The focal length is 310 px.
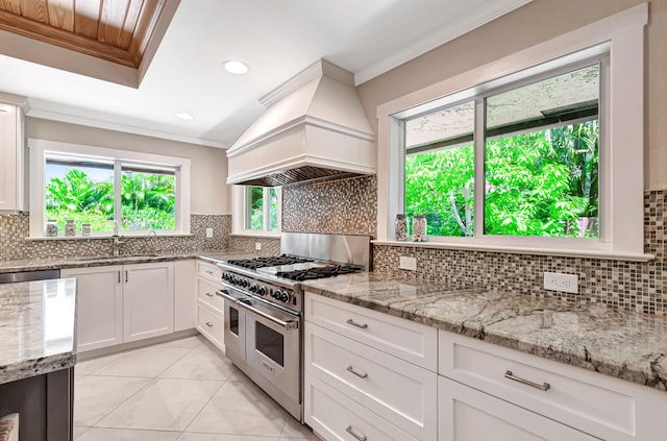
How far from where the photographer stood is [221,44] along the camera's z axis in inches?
78.9

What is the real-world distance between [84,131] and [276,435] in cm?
351

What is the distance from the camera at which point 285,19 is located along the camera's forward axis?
70.2 inches

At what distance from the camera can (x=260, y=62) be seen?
7.27ft

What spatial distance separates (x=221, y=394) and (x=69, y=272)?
1.78 meters

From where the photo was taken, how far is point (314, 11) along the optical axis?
1732 mm

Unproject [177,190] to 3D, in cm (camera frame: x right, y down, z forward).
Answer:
(-199, -39, 401)

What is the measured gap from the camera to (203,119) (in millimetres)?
3389

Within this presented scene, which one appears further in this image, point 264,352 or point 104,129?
point 104,129

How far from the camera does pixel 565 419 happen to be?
91 cm

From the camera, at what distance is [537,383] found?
96 cm

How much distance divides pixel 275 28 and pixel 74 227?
9.75ft

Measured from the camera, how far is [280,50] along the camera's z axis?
6.82ft

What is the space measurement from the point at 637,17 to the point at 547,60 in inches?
12.6

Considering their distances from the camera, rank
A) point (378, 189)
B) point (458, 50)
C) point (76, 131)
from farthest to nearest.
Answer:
1. point (76, 131)
2. point (378, 189)
3. point (458, 50)

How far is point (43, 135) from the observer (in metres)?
3.10

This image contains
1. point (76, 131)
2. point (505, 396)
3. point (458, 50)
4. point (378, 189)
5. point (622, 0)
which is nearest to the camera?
point (505, 396)

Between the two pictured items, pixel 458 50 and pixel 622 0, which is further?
pixel 458 50

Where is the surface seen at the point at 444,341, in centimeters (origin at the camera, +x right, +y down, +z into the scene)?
(42, 46, 118)

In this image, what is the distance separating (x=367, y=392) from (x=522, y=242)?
3.64 feet

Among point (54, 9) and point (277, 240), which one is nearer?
point (54, 9)

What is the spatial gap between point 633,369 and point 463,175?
1.42 m

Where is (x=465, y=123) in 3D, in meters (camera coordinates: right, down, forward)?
(0.86, -0.63, 2.04)
